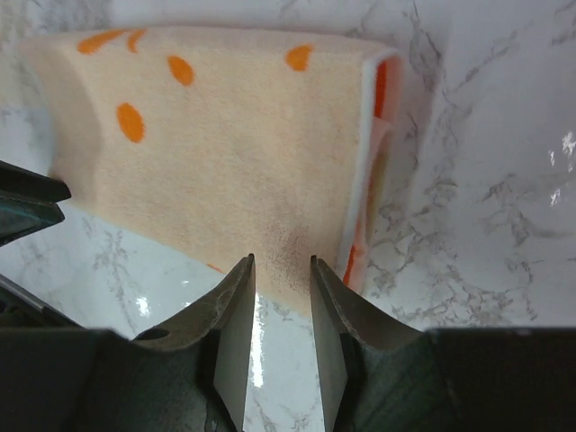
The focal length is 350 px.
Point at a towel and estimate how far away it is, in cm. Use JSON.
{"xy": [227, 144], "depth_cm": 17.3}
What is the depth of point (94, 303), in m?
0.367
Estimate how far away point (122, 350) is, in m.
0.036
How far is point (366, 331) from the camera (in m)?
0.074
